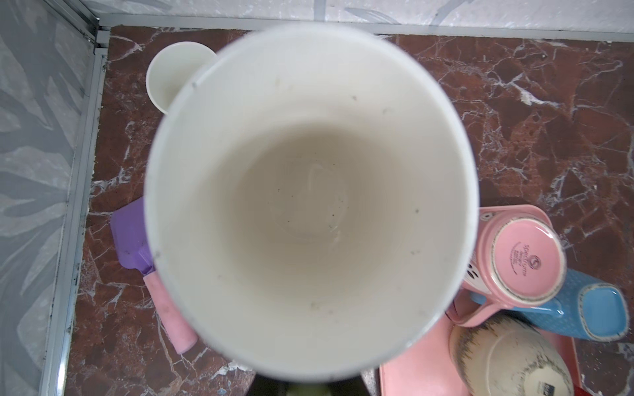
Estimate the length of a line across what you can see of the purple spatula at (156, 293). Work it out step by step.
Actual size ≈ 19.8 cm
Endpoints: (122, 207), (180, 353)
Apparent size = √((180 - 122)² + (353 - 207)²) = 157 px
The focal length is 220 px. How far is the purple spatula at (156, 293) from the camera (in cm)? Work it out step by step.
Depth = focal length × actual size / apparent size = 220 × 19.8 / 157 = 27.7 cm
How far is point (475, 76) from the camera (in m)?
0.365
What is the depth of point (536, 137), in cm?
35.4
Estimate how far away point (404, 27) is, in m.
0.381
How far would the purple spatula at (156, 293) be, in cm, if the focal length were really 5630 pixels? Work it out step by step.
Depth = focal length × actual size / apparent size = 5630 × 19.8 / 157 = 710.0 cm
